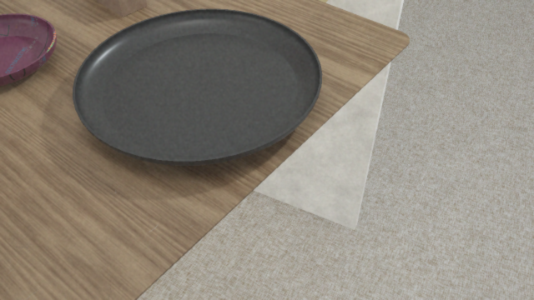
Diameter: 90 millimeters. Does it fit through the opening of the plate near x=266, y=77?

yes

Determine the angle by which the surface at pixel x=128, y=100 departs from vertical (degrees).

about 90°

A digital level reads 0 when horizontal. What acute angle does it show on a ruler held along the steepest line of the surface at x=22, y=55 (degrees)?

about 0°

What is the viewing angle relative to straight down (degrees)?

about 44°

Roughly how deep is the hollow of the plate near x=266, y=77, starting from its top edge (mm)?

about 14 millimeters

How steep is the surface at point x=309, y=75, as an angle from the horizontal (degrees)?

about 30°

